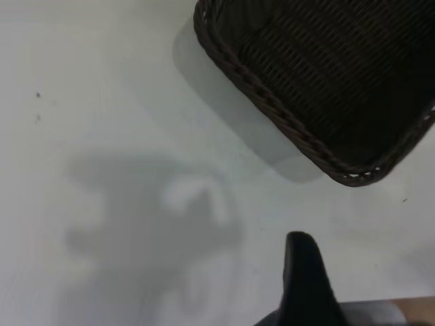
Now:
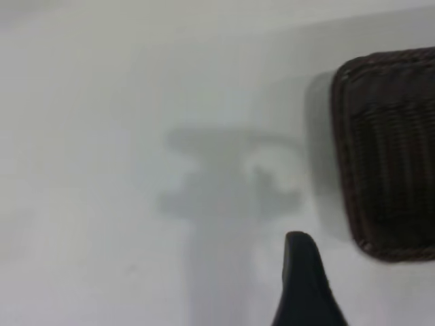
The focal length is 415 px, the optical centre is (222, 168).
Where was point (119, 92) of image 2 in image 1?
out of view
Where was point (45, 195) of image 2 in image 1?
out of view
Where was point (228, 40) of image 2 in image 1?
out of view
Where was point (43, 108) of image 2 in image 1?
out of view
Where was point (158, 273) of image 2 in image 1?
[81, 98]
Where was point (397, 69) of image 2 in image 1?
out of view
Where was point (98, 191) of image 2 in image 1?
out of view
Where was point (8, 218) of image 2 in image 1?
out of view
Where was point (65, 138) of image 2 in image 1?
out of view
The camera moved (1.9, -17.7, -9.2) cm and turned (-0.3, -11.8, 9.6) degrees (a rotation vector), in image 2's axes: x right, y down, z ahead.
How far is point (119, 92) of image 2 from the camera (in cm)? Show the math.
Match in image 1: out of view, so can't triangulate
Estimated depth ≈ 50.5 cm
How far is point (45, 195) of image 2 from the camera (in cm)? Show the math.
Match in image 1: out of view, so can't triangulate
Estimated depth ≈ 50.7 cm
